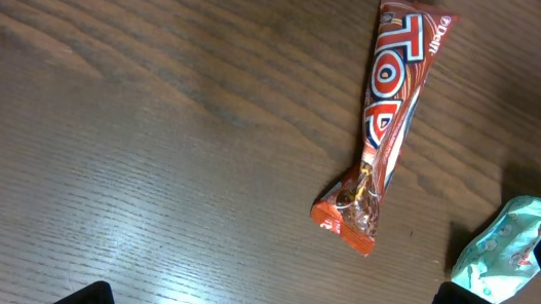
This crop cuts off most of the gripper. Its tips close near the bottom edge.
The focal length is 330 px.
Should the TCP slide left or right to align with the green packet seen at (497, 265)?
The green packet seen at (497, 265)? right.

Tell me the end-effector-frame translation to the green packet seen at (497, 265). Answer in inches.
Go 7 inches to the right, 4 inches down and 5 inches forward.

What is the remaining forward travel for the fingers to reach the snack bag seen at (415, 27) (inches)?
7 inches forward.

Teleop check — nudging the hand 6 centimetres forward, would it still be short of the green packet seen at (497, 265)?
yes

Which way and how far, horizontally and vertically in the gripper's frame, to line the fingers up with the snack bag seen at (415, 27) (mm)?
To line the gripper up with the snack bag seen at (415, 27) in its own frame, it should move 92 millimetres to the right and 68 millimetres up.

